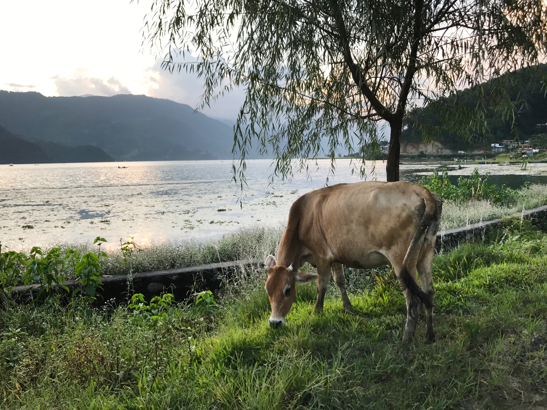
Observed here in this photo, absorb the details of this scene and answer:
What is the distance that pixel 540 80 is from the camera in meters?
4.11

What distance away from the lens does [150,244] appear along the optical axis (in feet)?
29.8

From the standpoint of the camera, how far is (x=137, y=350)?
11.4ft

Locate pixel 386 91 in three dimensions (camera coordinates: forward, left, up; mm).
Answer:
(5180, -1752, 1748)

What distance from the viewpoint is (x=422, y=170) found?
896 inches

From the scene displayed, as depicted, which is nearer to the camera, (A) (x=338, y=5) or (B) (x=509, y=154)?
(A) (x=338, y=5)

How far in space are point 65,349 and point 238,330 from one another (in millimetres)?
1851

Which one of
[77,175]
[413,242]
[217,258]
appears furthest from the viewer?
[77,175]

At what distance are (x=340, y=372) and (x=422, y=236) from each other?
1373mm

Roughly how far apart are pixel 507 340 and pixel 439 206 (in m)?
1.36

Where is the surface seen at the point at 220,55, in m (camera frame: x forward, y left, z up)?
(4.49, 0.71, 2.00)

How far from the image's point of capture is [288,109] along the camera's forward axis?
5055 mm

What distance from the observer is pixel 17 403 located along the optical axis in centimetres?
273

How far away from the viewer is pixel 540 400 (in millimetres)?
2436

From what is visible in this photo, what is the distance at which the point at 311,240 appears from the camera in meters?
3.96

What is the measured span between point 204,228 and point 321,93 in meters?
9.09

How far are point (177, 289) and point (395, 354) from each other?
4.07 m

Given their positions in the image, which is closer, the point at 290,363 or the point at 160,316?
the point at 290,363

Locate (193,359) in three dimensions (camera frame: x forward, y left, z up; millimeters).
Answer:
(3174, 758, -1468)

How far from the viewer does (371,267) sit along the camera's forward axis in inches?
140

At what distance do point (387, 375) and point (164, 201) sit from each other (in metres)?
20.3

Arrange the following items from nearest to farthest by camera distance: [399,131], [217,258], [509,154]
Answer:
[399,131]
[217,258]
[509,154]

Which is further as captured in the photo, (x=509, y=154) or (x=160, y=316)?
(x=509, y=154)
